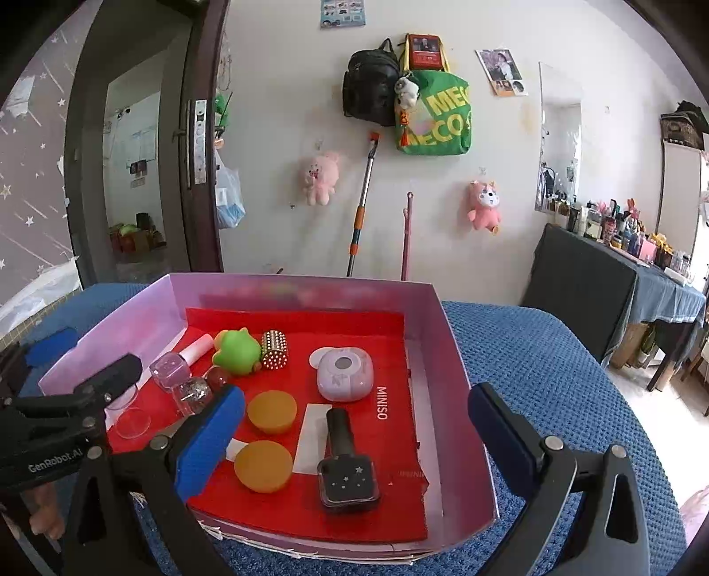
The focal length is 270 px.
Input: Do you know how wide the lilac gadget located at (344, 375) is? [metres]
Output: 0.047m
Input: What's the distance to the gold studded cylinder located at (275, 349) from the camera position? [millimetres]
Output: 236mm
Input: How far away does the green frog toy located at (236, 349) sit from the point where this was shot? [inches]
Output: 8.8in
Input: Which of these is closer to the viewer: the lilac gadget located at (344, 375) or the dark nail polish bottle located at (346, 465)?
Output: the dark nail polish bottle
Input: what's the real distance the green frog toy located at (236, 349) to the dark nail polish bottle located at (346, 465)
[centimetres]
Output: 14.0cm
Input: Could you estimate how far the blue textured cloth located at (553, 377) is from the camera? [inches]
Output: 9.1in
